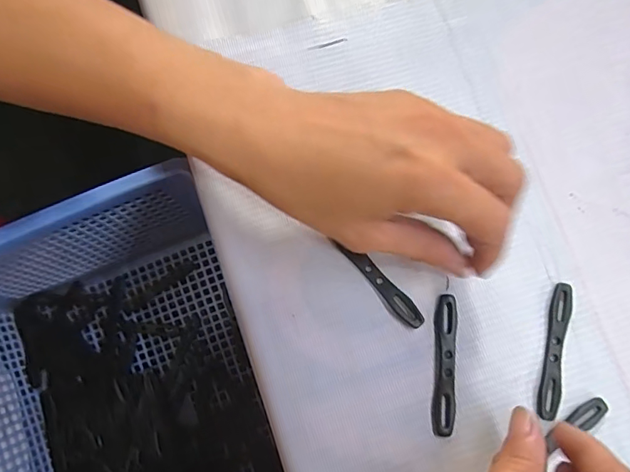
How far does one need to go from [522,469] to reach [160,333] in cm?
29.4

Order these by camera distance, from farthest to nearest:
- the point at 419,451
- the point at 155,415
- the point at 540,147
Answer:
the point at 155,415 > the point at 540,147 > the point at 419,451

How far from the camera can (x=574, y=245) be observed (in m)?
0.253

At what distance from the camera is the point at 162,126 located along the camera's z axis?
0.657 feet

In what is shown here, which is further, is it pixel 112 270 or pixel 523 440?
pixel 112 270

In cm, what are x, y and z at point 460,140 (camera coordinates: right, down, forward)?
(5.6, -3.7, 18.0)

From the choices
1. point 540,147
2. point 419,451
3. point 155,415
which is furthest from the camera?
point 155,415

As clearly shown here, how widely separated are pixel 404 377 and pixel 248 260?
10.1cm

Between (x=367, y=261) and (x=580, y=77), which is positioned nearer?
(x=367, y=261)

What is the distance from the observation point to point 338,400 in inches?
9.14

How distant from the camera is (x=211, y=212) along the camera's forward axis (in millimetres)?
258

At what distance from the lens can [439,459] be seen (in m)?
0.227

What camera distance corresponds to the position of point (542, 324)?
0.242 metres

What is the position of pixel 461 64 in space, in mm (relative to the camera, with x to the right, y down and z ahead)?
(87, -102, 275)

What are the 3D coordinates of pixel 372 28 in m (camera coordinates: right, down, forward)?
(0.034, -0.125, 0.279)

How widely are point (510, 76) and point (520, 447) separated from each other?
20.0cm

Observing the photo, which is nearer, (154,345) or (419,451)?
(419,451)

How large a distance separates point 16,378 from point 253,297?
0.841 feet

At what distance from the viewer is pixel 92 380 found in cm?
38.9

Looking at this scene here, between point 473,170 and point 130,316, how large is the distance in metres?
0.315

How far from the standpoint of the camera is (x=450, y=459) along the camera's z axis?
8.94 inches

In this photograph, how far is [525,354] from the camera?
0.240m

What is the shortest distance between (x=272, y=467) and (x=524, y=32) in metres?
0.355
